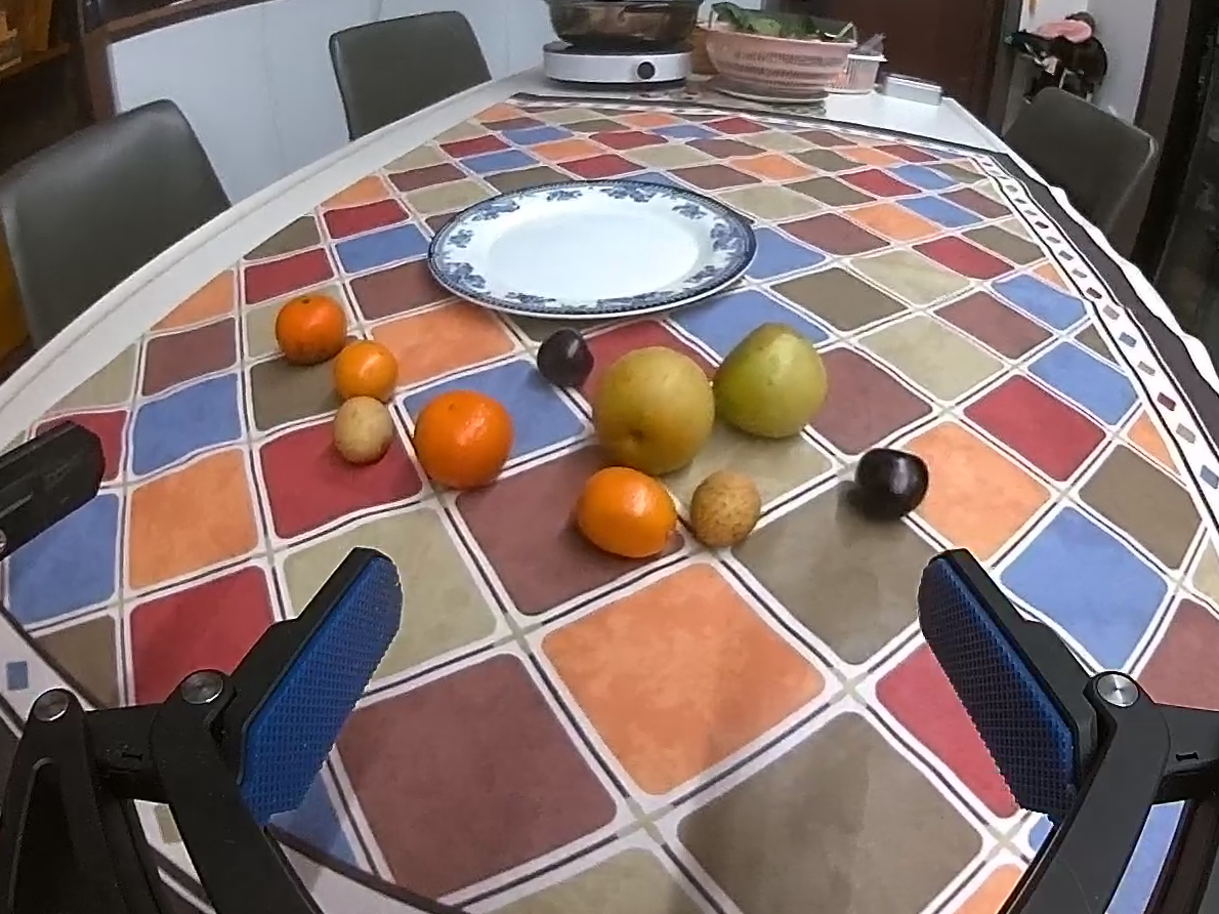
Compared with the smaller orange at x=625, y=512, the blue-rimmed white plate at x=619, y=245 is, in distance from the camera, farther.
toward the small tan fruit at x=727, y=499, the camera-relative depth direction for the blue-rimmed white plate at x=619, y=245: closer
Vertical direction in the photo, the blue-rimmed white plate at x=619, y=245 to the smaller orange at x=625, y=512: down.
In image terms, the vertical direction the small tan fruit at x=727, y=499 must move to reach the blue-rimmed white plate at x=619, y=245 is up.
